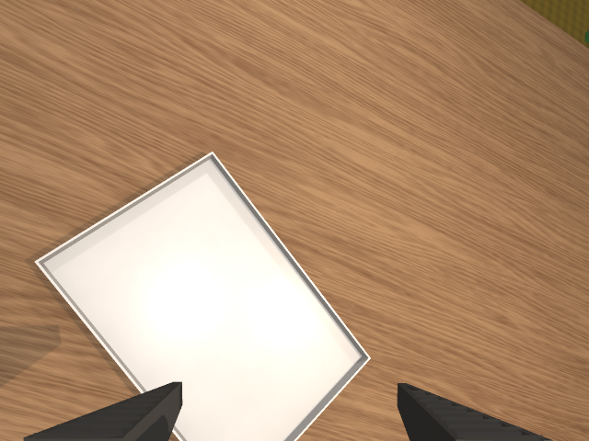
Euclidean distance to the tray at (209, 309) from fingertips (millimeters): 262
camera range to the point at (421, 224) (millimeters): 517
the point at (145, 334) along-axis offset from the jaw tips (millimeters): 217
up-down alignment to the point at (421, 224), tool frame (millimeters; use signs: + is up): 49
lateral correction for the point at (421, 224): right
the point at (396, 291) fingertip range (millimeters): 357
